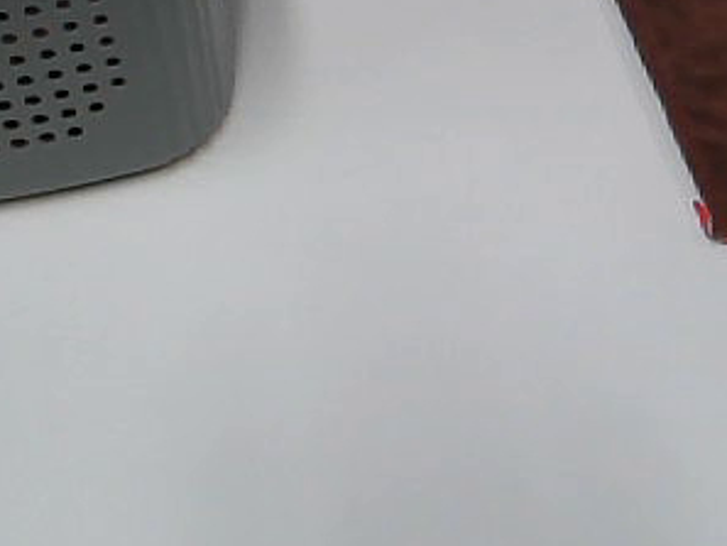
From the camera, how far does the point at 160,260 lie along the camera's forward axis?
462mm

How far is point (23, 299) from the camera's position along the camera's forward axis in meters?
0.45

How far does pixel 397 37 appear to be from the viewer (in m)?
0.53

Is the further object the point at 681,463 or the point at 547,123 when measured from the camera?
the point at 547,123

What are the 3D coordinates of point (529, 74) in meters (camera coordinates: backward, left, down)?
(-0.512, -0.071, -0.085)

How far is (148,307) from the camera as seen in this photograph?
449 mm

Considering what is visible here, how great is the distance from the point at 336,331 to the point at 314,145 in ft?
0.30

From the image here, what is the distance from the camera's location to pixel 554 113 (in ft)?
1.63

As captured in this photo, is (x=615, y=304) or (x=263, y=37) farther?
(x=263, y=37)

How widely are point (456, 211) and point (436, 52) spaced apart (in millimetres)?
91

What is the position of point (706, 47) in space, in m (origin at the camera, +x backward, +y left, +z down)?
(-0.512, -0.145, -0.096)

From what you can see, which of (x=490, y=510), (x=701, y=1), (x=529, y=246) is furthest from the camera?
(x=701, y=1)

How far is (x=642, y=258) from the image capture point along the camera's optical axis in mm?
451

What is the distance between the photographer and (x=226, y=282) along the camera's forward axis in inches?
17.88

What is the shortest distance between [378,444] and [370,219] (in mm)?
98

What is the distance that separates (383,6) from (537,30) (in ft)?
0.23

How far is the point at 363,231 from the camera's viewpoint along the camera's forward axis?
18.31 inches

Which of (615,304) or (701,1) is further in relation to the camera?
(701,1)

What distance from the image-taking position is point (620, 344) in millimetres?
429

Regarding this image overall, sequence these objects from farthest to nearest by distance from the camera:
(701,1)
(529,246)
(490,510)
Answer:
(701,1) > (529,246) > (490,510)

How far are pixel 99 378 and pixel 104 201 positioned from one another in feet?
0.27

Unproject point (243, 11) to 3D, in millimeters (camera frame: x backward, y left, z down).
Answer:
(-545, 55, -120)

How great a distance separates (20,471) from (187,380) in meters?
0.06
